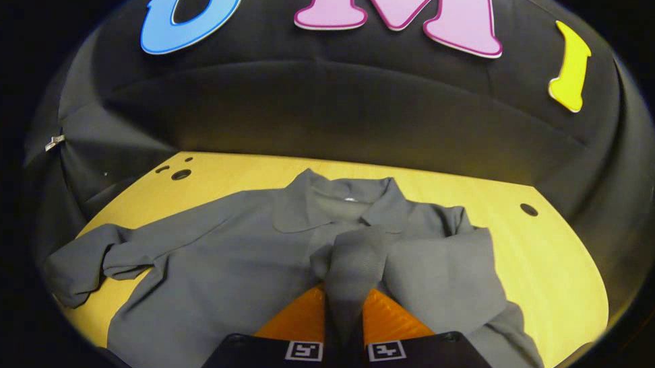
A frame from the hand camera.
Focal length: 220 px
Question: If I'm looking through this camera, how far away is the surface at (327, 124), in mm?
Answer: In camera coordinates, the surface at (327, 124) has a depth of 433 millimeters.

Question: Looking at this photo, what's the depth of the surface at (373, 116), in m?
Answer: Looking through the camera, the surface at (373, 116) is about 0.401 meters away.

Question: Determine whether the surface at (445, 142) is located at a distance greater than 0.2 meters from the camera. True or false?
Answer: True

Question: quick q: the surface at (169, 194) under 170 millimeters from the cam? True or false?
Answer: False

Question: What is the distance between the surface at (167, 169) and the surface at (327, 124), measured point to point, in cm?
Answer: The vector from the surface at (167, 169) to the surface at (327, 124) has a length of 47.1 centimeters.

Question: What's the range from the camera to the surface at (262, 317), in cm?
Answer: Measured from the camera, the surface at (262, 317) is 17.0 centimeters away.

